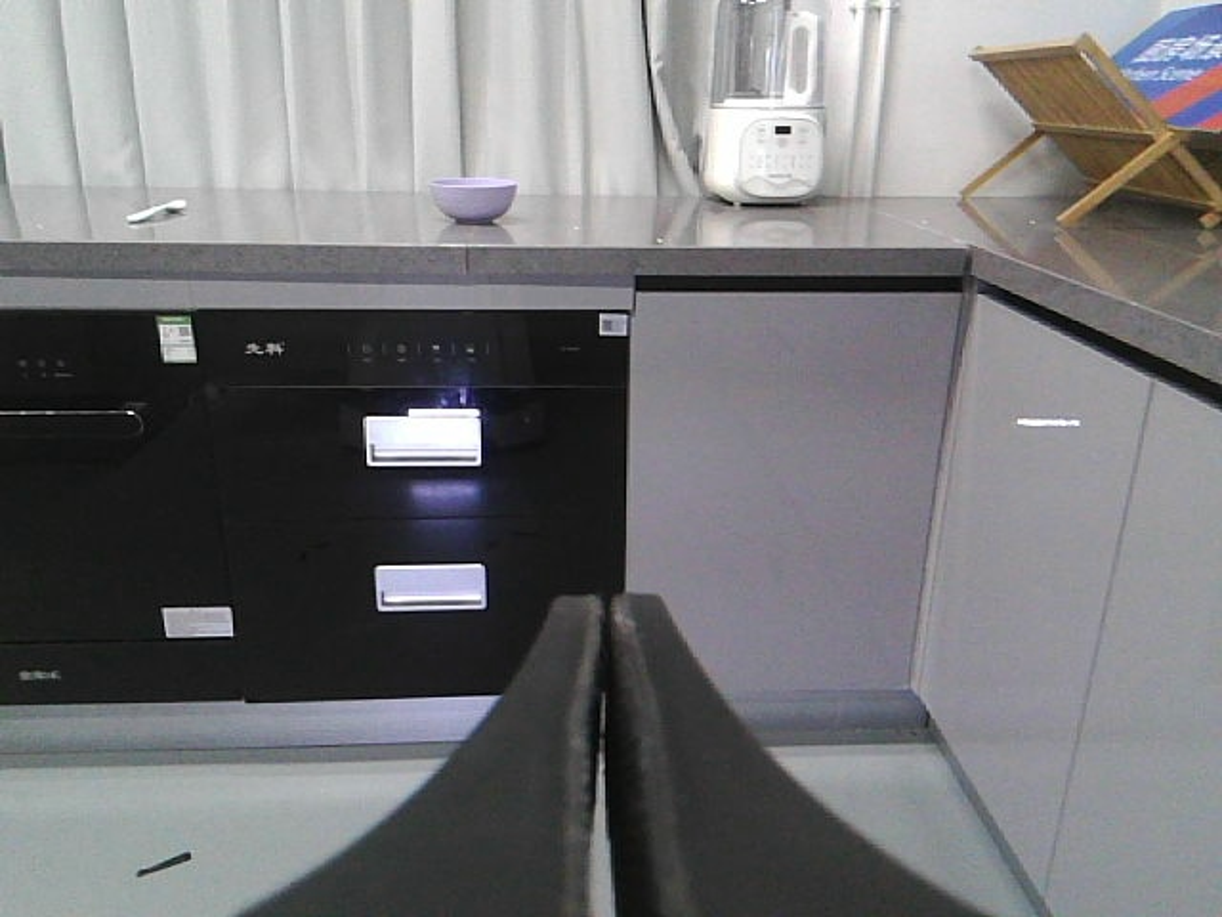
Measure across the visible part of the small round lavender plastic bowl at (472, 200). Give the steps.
Actual size ≈ 11.5 cm
Opposite edges: (434, 200), (512, 200)
Size in pixels = 512 - 434 = 78 px
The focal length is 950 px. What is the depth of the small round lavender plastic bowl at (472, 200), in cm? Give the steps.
Distance from the camera = focal length × actual size / size in pixels = 950 × 11.5 / 78 = 140.1 cm
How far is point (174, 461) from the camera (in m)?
1.339
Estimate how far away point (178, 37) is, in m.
1.738
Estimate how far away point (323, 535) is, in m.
1.395
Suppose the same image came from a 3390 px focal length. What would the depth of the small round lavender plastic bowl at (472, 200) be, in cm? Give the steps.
Distance from the camera = focal length × actual size / size in pixels = 3390 × 11.5 / 78 = 499.8 cm
